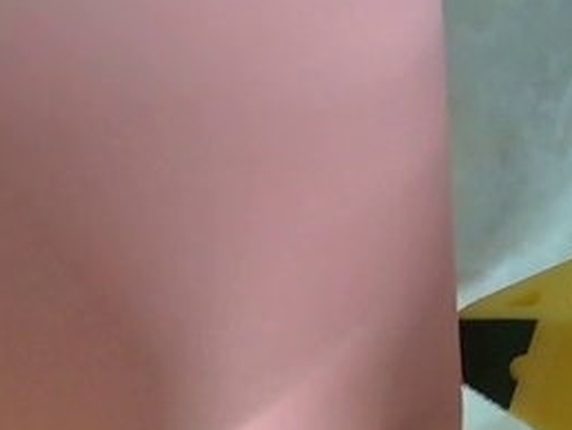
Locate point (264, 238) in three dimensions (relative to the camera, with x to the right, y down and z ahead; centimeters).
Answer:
(-0.3, 0.3, 12.6)

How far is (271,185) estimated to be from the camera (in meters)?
0.126

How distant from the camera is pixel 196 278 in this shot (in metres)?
0.119

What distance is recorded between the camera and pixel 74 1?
0.329 ft

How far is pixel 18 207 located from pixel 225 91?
3.2 cm

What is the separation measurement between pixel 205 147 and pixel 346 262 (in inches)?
1.28

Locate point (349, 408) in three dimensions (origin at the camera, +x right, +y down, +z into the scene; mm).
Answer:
(10, 31, 139)

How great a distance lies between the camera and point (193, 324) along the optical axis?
0.120 metres

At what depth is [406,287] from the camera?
0.477 ft

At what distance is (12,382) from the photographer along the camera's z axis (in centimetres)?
10.7

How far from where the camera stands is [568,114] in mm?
230

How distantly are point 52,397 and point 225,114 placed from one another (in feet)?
0.143

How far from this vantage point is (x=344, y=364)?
0.137 meters

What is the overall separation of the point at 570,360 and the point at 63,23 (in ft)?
0.347

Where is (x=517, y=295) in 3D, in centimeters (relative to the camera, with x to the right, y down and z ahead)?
(4.2, 1.5, 16.2)

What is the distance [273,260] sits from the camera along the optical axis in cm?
12.7

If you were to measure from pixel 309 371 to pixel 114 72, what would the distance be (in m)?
0.055
